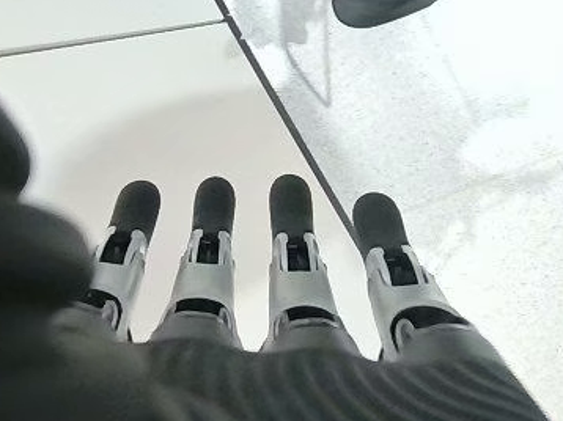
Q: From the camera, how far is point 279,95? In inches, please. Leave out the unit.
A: 20.6
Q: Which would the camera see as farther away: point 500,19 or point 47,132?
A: point 500,19
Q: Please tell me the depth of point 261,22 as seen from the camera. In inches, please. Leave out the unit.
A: 19.7
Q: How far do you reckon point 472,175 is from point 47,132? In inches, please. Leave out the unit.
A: 17.0
